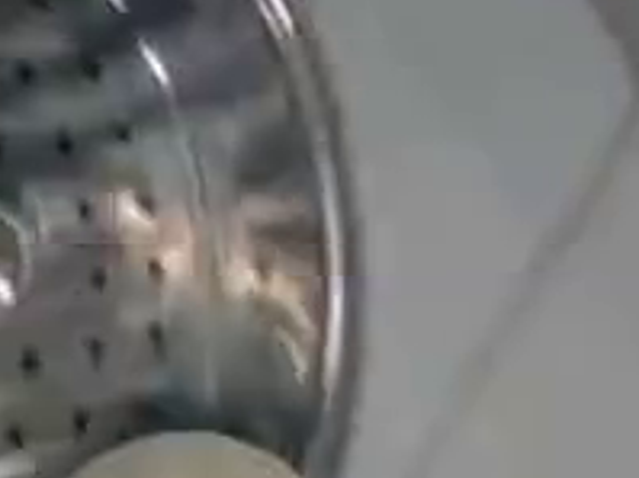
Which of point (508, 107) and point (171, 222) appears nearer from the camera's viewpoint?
point (171, 222)

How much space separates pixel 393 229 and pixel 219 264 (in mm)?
294

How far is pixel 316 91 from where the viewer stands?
330 millimetres

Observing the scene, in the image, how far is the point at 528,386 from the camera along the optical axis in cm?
64.1

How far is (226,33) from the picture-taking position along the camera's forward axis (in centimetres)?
33.8

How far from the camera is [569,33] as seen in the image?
30.37 inches

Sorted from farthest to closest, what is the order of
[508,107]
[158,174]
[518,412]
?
[508,107] → [518,412] → [158,174]

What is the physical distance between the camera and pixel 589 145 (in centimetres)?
76.9

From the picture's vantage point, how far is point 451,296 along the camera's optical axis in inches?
26.18

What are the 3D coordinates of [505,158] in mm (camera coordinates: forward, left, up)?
(712, -114, 48)

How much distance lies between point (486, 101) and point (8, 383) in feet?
1.488

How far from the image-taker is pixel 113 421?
0.340 meters

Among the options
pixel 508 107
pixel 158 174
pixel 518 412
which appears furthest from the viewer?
pixel 508 107

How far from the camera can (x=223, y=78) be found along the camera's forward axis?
0.347m

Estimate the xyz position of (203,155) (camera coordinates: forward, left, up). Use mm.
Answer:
(359, 39, 27)

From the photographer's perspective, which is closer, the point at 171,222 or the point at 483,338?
the point at 171,222

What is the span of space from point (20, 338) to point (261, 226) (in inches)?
3.35

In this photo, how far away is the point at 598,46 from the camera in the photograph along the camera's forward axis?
790 millimetres

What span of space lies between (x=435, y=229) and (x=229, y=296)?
32.6 cm

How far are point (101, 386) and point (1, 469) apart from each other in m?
0.043

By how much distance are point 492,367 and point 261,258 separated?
0.352m

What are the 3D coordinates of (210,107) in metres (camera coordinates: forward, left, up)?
(0.354, 0.037, 0.042)
